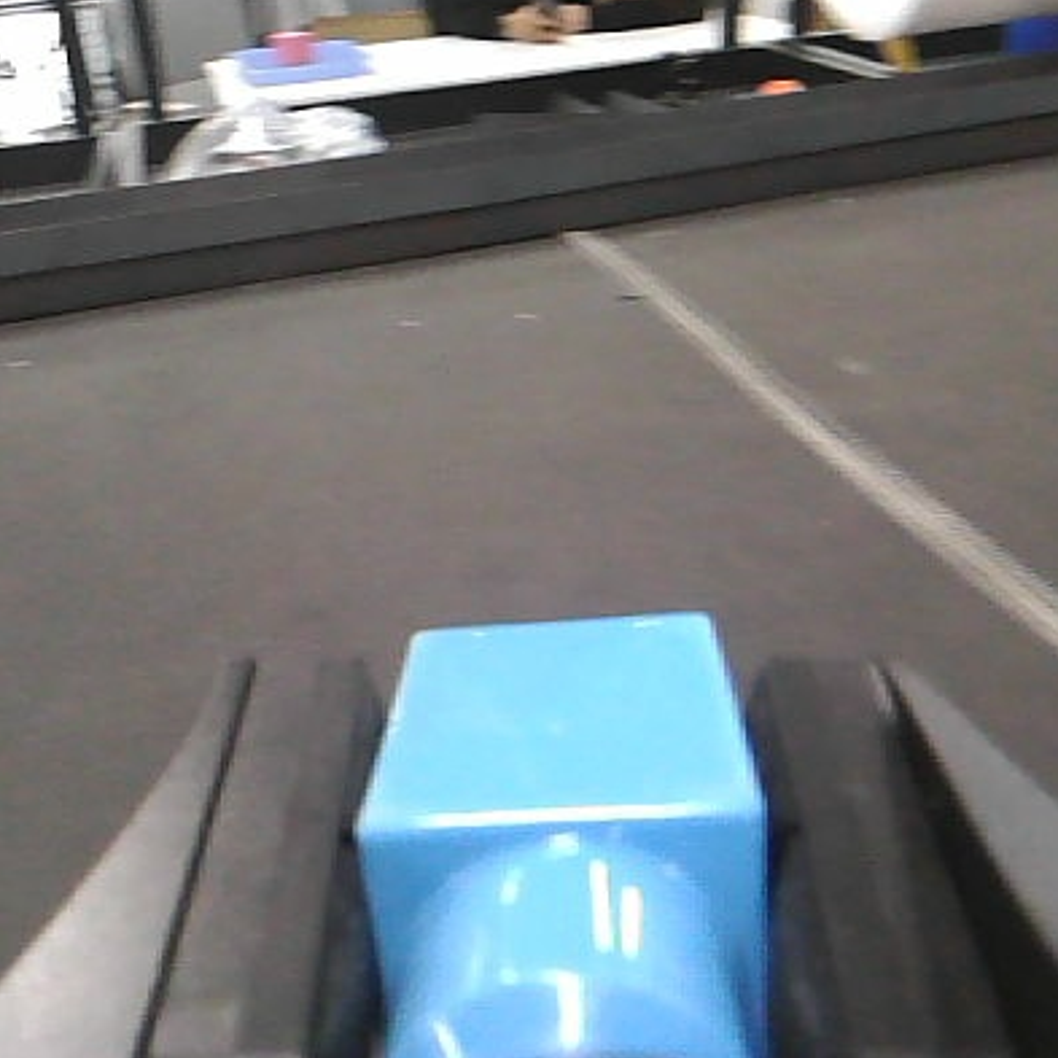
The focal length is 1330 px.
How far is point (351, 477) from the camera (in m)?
0.809
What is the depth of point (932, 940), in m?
0.082
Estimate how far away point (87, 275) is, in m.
1.090
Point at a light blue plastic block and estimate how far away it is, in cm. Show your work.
Location: (550, 776)
Endpoints: (359, 849), (768, 849)
Span in the image = 768 - 359 = 409 px
Actual span ≈ 2.8 cm
Distance = focal length * actual span / span in the image = 1330 * 2.8 / 409 = 9.1 cm
